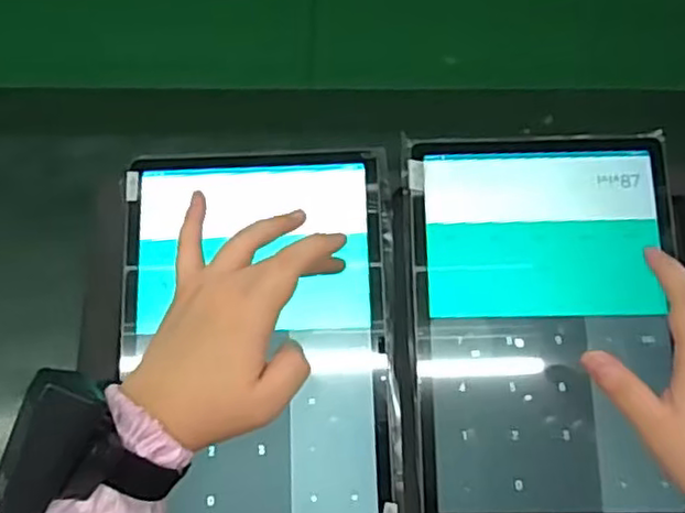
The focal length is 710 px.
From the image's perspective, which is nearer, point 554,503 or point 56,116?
point 554,503

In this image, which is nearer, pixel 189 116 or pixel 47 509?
pixel 47 509

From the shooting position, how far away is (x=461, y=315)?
1.486 feet

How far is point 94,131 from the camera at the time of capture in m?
0.509

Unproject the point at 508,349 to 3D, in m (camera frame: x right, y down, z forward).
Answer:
(0.103, 0.058, 0.447)

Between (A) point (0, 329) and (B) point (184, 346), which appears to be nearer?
(B) point (184, 346)

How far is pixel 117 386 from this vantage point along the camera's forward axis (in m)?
0.380

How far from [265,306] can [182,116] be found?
22.0 centimetres

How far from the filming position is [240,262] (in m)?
0.398

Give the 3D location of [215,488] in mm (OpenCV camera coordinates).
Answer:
(-77, 139, 424)

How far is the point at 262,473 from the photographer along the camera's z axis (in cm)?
42.6

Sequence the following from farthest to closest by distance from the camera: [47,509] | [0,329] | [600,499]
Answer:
[0,329]
[600,499]
[47,509]

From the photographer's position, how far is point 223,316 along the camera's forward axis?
36.4 cm

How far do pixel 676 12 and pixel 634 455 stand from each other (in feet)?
1.430

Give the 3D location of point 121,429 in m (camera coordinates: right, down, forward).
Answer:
(-0.111, 0.088, 0.355)

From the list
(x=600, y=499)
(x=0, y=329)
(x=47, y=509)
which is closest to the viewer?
(x=47, y=509)

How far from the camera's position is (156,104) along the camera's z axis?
518 mm

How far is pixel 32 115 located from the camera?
0.503 meters

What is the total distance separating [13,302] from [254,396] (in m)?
0.231

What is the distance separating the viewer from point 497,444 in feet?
1.421

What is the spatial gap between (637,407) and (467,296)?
0.118 metres

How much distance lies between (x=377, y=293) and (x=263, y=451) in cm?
12.1

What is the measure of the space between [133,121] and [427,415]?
293 mm
